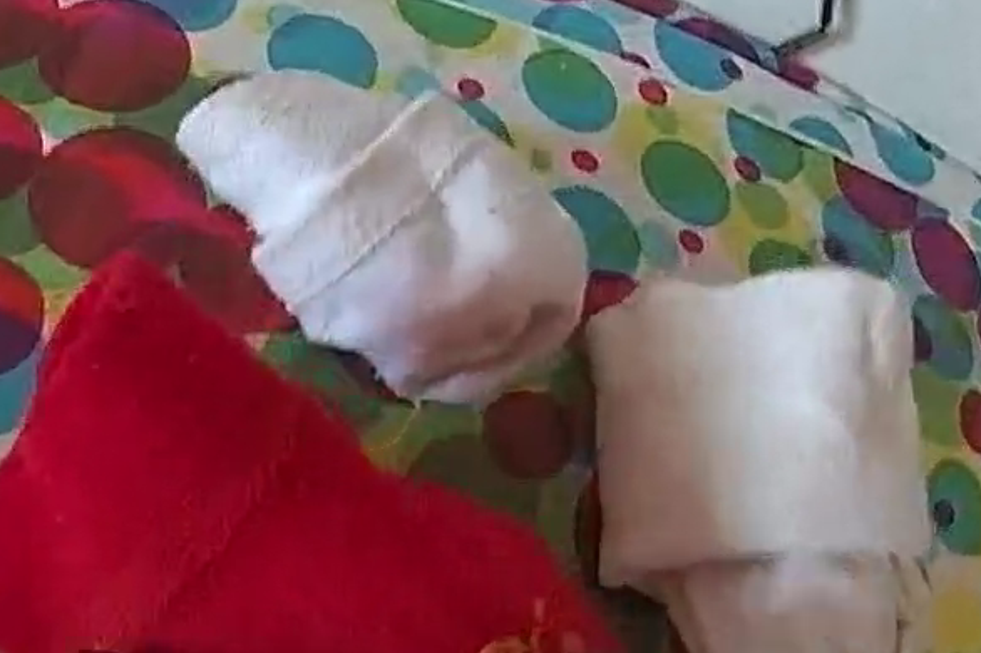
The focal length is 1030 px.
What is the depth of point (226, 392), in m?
0.11
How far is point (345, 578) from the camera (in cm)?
11.3
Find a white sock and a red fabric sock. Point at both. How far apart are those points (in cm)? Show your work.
White sock: at (410, 245), depth ≈ 16.0 cm
Red fabric sock: at (345, 645), depth ≈ 11.4 cm
Difference across the image ≈ 5.3 cm
Depth difference = 16.0 − 11.4 = 4.6 cm
Distance = √(difference across the image² + depth difference²) = √(5.3² + 4.6²) = 7.0 cm
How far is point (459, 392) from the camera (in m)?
0.18
